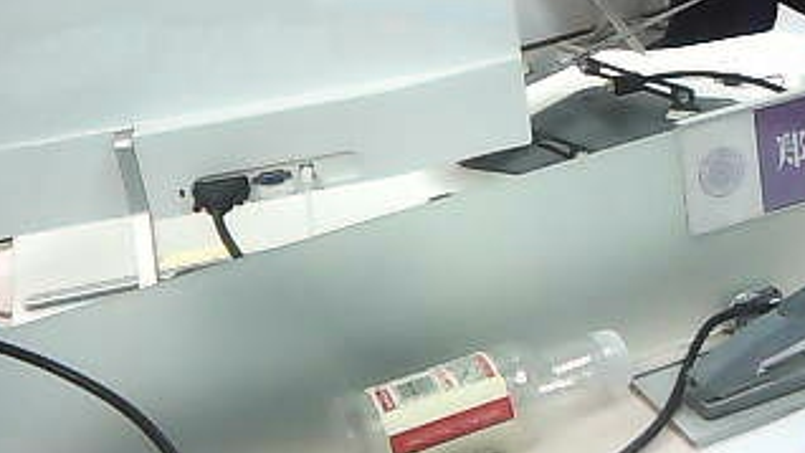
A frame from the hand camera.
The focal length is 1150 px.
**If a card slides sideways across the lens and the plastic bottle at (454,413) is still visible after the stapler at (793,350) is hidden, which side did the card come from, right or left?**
Right

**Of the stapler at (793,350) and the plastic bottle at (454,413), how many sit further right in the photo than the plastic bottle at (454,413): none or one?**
One

